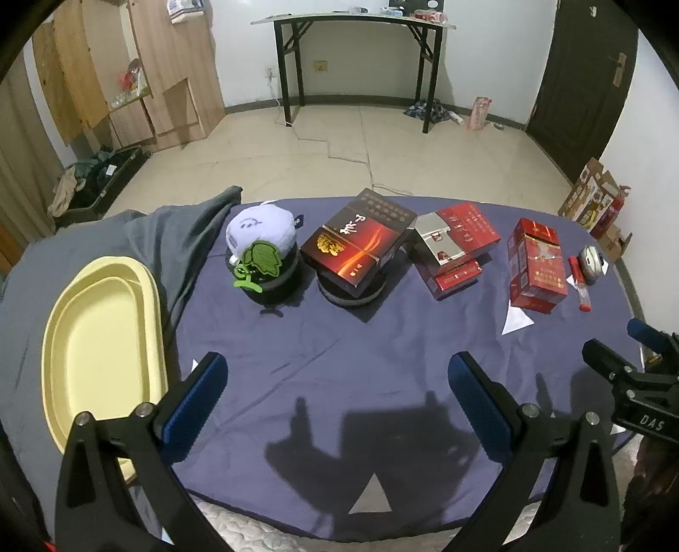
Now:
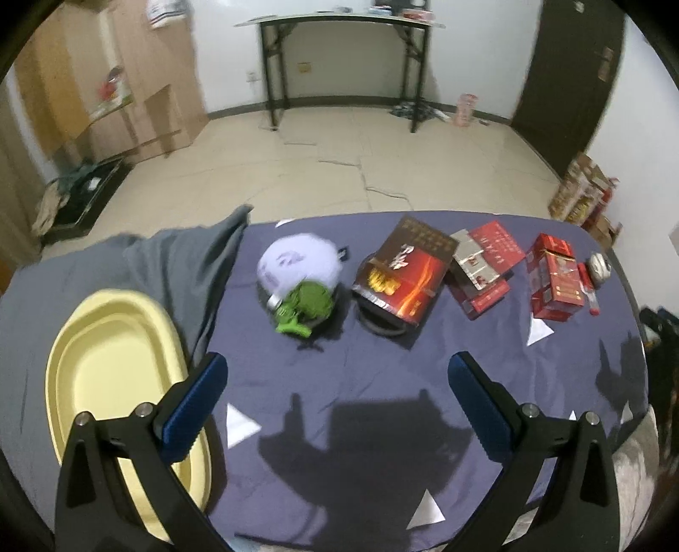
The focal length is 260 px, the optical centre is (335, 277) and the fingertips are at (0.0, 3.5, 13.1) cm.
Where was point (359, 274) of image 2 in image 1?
[309, 238]
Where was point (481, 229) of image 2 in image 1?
[452, 209]
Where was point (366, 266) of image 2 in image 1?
[317, 231]
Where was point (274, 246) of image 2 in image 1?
[241, 214]
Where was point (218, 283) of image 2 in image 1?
[200, 251]
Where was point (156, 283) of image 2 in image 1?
[149, 252]
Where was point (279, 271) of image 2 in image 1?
[238, 233]
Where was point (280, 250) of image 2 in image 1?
[244, 216]
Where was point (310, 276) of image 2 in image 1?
[263, 237]
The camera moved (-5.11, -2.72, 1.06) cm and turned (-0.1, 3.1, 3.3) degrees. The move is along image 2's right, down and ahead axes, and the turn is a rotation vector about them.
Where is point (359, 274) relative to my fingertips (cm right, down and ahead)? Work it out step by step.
In image 1: (309, 238)
Lens distortion: small
Without the rotation = (309, 238) rotated by (0.1, -3.1, -3.3) degrees = (292, 239)
Disparity in x = 292 − 359 = -67 px
Pixels from centre = 292 − 335 = -43 px
Depth = (focal length × move right − pixels from centre × move ahead) ÷ disparity = (260 × (-5.11) − (-43) × 1.06) ÷ (-67) = (-1328.6 − (-45.58)) ÷ (-67) = -1283.02 ÷ (-67) = 19.1 cm
Right of the camera = (x − centre x) × depth ÷ focal length = (359 − 335) × 19.1 ÷ 260 = 1.8 cm
Down from the camera = (y − centre y) × depth ÷ focal length = (274 − 277) × 19.1 ÷ 260 = -0.2 cm
From the fingertips = (right, down, depth) − fingertips = (1.8, -0.2, 19.1) − (0.0, 3.5, 13.1) = (1.8, -3.7, 6.0) cm
Between the fingers? no
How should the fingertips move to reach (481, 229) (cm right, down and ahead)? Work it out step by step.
In image 1: (452, 209)
Lens distortion: too large to triangulate
Depth by eye ≈ 24.2 cm
Right of the camera ≈ 15.6 cm
Down from the camera ≈ -5.1 cm
From the fingertips = (right, down, depth) − fingertips = (15.6, -5.1, 24.2) − (0.0, 3.5, 13.1) = (15.6, -8.6, 11.1) cm
Between the fingers? no
